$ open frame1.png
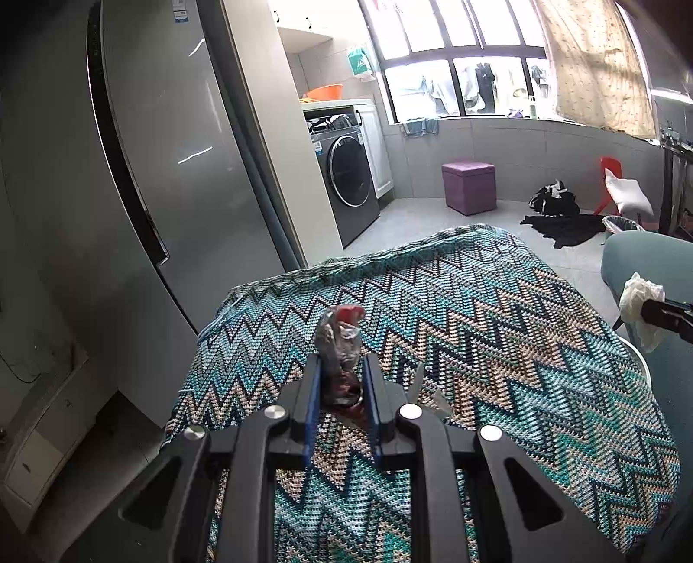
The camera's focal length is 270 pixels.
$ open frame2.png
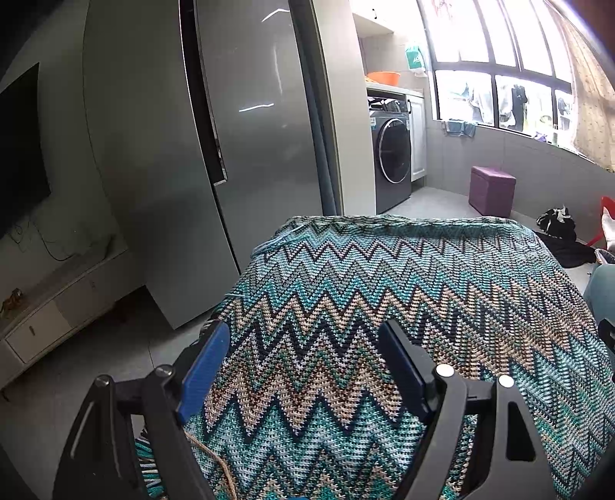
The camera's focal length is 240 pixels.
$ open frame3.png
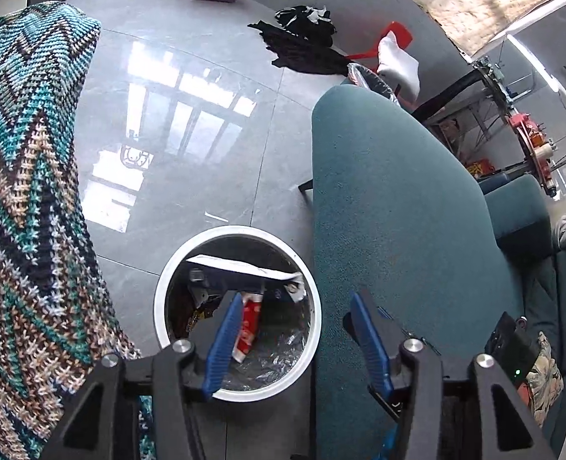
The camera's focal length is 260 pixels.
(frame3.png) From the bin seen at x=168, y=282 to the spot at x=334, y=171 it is 13.2 inches.
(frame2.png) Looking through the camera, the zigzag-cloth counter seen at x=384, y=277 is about 12.9 inches away.
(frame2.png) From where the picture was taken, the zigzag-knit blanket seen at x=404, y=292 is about 11.6 inches away.
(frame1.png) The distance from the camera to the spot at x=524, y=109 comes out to 51.6 inches.
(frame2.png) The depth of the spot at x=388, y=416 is 6.5 inches.
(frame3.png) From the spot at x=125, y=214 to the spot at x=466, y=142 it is 92.6 inches.
